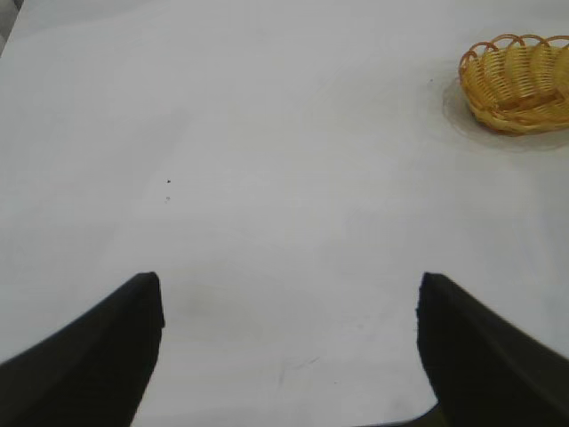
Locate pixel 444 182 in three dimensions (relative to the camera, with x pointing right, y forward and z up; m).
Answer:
(0.145, 0.433, 0.018)

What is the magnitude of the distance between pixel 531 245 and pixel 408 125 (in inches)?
6.47

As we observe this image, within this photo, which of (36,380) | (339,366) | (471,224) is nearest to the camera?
(36,380)

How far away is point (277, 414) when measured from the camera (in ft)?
1.074

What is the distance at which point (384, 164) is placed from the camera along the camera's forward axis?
1.470ft

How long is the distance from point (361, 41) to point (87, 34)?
13.45 inches

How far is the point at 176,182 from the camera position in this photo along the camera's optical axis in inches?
17.47

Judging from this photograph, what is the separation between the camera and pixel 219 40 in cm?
56.7

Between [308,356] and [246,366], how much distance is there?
4.7 centimetres

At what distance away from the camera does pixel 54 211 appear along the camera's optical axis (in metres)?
0.430

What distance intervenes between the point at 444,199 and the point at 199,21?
38.2 centimetres

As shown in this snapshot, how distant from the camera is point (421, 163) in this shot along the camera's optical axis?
44.7 cm

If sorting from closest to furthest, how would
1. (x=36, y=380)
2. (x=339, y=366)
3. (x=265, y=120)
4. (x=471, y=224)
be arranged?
(x=36, y=380) < (x=339, y=366) < (x=471, y=224) < (x=265, y=120)

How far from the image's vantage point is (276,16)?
0.590 m

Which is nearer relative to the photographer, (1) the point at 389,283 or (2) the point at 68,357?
(2) the point at 68,357

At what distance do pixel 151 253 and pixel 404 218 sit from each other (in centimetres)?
22.5

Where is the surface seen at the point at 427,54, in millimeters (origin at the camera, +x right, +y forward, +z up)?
(160, 540, 172)

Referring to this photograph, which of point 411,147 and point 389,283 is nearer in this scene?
point 389,283

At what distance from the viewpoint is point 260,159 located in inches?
17.94

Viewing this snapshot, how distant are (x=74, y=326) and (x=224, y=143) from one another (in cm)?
39.0

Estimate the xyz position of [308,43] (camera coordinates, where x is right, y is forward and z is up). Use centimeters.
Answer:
(2.1, 55.9, 19.2)

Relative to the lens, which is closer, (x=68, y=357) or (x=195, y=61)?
(x=68, y=357)

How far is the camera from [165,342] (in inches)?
14.07
